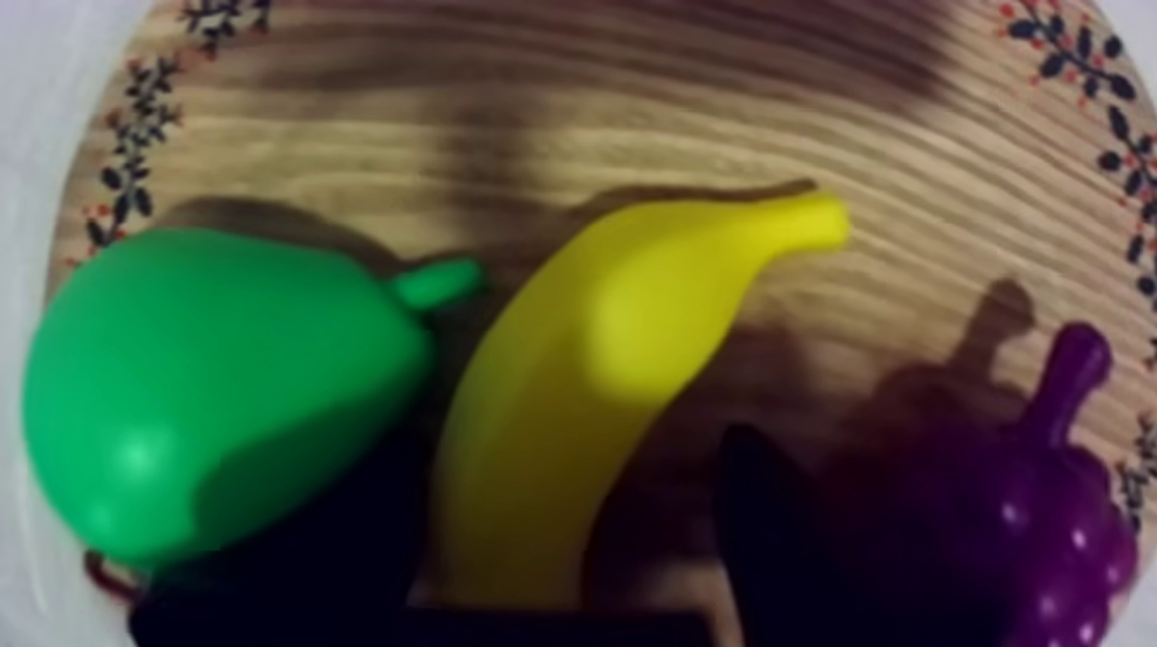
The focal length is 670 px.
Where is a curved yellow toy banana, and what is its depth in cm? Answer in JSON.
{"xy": [605, 362], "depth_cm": 10.3}
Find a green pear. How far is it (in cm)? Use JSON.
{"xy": [209, 396], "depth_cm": 9.0}
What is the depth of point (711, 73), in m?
0.123
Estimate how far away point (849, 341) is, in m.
0.134
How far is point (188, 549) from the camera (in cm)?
9.3
